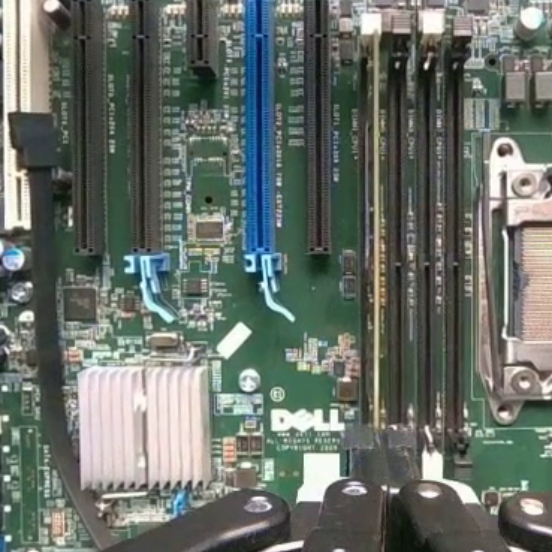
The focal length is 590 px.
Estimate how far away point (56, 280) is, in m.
0.207
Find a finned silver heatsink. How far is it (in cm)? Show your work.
Pixel: (145, 415)
Endpoints: (79, 429), (208, 425)
Span in the image = √((208 - 79)² + (429 - 425)²) = 129 px
Actual span ≈ 4.4 cm
Depth = focal length × actual span / span in the image = 590 × 4.4 / 129 = 20.1 cm
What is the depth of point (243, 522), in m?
0.094
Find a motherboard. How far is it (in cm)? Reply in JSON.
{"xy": [494, 192], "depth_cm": 21.1}
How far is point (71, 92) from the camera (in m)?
0.212
